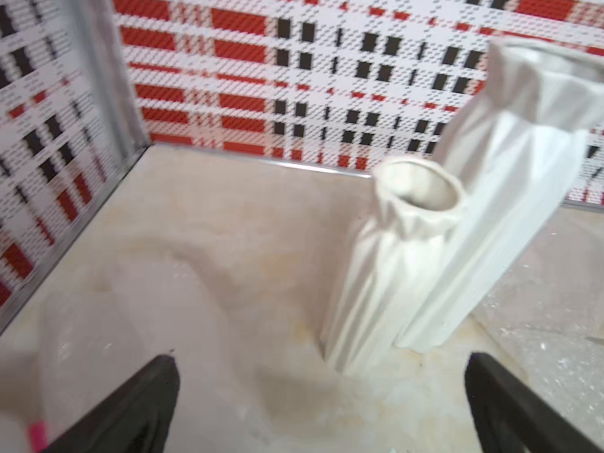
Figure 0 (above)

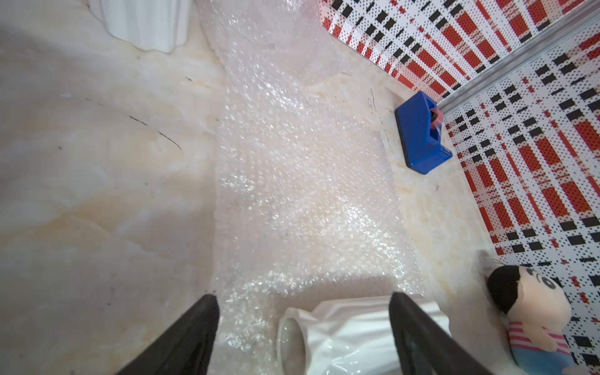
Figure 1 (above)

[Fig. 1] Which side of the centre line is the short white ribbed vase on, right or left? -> Left
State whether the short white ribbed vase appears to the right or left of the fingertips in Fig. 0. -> Right
